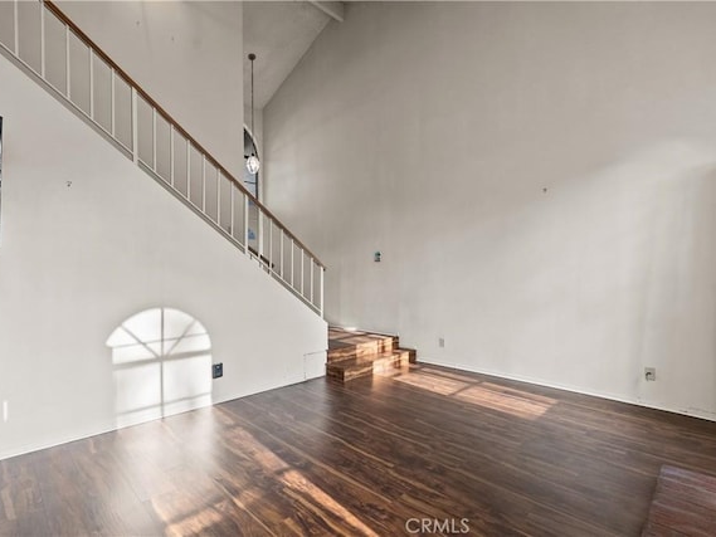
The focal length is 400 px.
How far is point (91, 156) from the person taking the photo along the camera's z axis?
10.7ft

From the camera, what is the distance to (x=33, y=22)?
14.0 ft

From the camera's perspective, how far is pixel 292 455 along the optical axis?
9.65ft

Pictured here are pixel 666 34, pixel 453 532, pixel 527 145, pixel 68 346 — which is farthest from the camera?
pixel 527 145

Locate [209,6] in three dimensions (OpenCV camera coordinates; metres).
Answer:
(-1.98, -3.50, 5.44)

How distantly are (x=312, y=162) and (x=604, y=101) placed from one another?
4.81 meters

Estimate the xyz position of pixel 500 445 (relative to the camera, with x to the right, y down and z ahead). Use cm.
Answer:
(109, 136, 309)

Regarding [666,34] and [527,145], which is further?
[527,145]

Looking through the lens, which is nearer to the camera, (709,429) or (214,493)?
(214,493)

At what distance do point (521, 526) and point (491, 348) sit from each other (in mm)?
3031

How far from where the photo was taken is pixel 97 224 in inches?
129

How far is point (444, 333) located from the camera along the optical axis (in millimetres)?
5503

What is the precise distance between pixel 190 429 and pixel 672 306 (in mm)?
4508

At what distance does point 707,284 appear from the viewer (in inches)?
142

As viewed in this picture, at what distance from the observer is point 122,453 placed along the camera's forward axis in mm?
2979

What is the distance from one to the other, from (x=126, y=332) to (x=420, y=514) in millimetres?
2732

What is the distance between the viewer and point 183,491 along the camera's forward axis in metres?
2.48

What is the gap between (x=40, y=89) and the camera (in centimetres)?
304

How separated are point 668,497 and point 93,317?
4135mm

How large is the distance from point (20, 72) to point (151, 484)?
9.91ft

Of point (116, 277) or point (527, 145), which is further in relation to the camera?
point (527, 145)

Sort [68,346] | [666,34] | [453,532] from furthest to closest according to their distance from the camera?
[666,34], [68,346], [453,532]

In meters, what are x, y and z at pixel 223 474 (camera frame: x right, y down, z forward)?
(-0.88, 1.36, 2.67)
